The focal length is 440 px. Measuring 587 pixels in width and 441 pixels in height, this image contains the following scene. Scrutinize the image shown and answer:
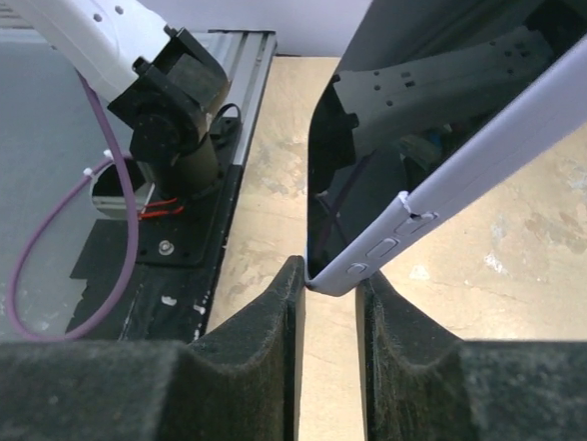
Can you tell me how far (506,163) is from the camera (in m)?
0.066

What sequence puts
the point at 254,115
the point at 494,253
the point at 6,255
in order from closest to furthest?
1. the point at 494,253
2. the point at 6,255
3. the point at 254,115

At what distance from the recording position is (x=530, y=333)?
0.333 meters

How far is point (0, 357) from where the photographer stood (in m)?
0.036

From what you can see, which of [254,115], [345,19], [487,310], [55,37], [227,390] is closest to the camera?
[227,390]

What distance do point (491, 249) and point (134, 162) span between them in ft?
1.186

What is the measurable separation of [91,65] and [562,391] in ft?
1.179

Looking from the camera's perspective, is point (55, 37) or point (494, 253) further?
point (494, 253)

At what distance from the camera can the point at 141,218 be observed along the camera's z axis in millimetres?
430

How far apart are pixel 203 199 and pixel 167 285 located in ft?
0.303

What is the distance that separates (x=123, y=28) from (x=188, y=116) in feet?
0.239

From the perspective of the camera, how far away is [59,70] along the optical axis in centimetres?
60.3

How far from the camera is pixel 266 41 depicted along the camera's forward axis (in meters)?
0.622

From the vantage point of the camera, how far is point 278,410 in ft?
0.296

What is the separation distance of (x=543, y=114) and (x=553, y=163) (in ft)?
1.501

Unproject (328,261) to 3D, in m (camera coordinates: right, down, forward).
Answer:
(0.010, 0.011, 0.117)

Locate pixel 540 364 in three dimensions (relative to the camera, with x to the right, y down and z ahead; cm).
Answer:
(1.9, 1.1, 3.2)

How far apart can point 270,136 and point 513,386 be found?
0.487m

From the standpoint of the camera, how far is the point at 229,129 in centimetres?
49.5

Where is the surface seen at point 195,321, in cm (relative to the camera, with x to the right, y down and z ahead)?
(-8.1, 8.4, 36.9)

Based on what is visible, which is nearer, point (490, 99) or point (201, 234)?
point (490, 99)

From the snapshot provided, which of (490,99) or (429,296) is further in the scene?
(429,296)

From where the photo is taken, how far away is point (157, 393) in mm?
39
